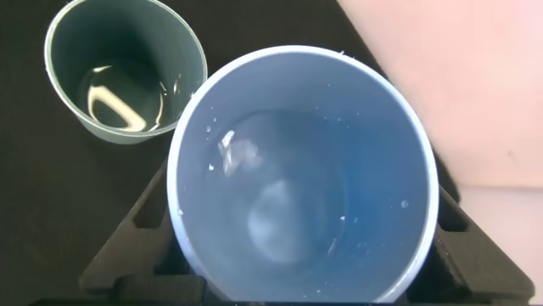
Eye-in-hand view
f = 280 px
Input: How far away does the point at x=355, y=239 sit from the point where this was shot in metres? Just the number.
Output: 0.10
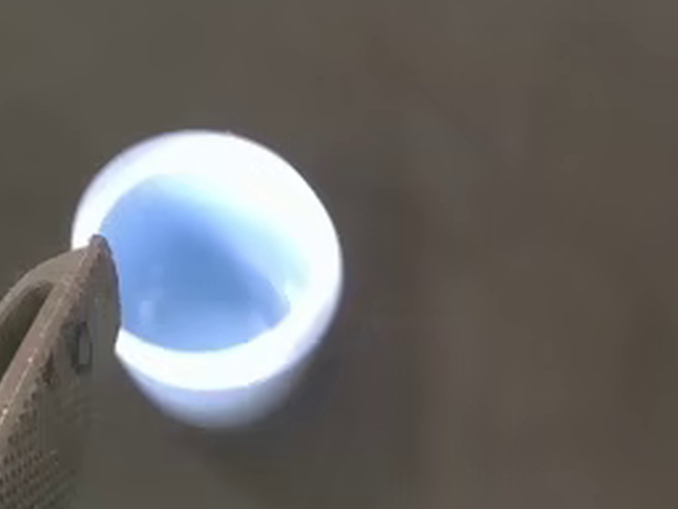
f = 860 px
Input: How far away does the point at x=64, y=122 sit from the point where this was shot in metres? Just the number.
Output: 0.40
